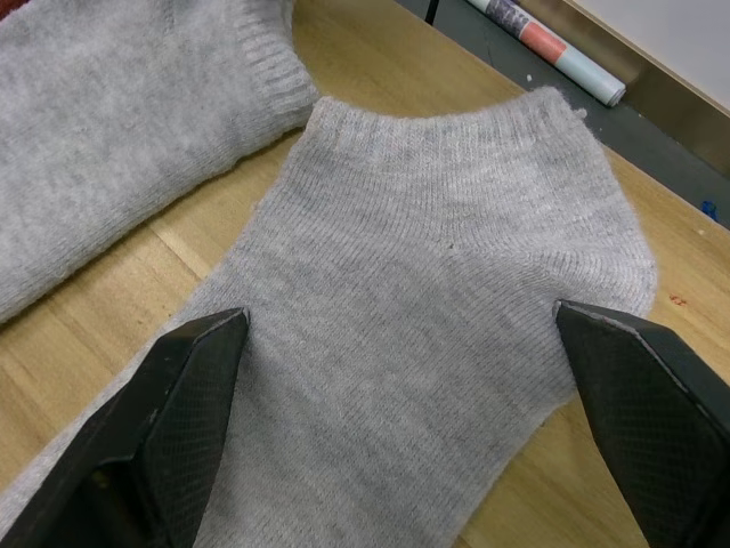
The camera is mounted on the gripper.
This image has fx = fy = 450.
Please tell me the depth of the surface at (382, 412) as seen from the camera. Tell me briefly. The camera is separated from the surface at (382, 412) by 4in.
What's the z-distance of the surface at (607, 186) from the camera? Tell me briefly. The camera is separated from the surface at (607, 186) by 5in.
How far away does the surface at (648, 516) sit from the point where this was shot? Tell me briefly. The distance from the camera to the surface at (648, 516) is 3in.
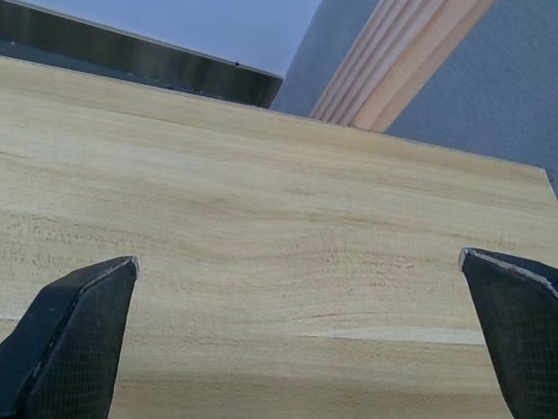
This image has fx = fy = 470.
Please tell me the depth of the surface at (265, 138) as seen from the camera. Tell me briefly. The camera is separated from the surface at (265, 138) by 8in.
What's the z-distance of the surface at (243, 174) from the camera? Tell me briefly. The camera is separated from the surface at (243, 174) by 7in.
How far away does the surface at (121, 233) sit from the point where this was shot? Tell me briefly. The distance from the camera to the surface at (121, 233) is 6in.
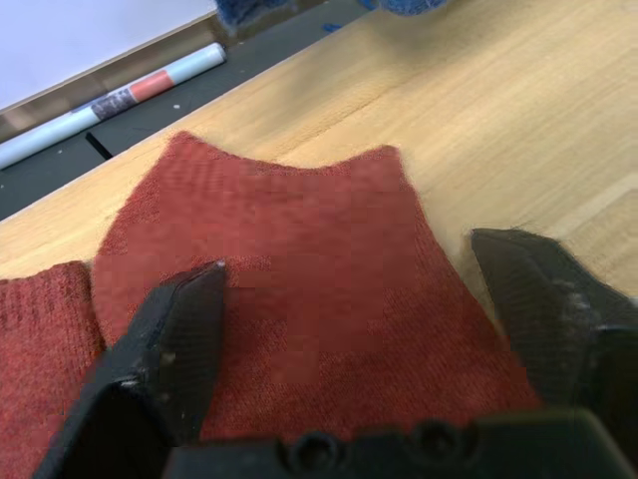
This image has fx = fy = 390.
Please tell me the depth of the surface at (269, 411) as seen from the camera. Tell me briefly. The camera is separated from the surface at (269, 411) by 4in.
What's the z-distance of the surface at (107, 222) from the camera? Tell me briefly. The camera is separated from the surface at (107, 222) by 5in.
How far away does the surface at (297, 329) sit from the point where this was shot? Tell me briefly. The distance from the camera to the surface at (297, 329) is 4in.
